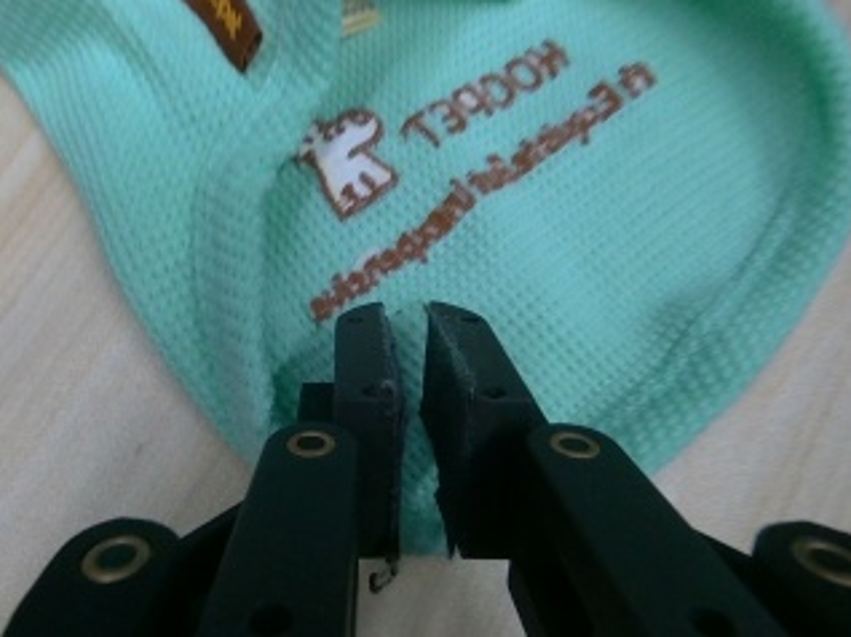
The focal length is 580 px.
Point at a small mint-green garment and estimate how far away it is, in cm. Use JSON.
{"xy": [571, 161], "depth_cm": 13.0}
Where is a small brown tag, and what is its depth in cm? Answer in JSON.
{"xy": [244, 28], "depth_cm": 12.5}
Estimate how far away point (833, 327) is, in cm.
12.4
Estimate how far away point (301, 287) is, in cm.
10.0
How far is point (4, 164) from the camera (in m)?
0.125
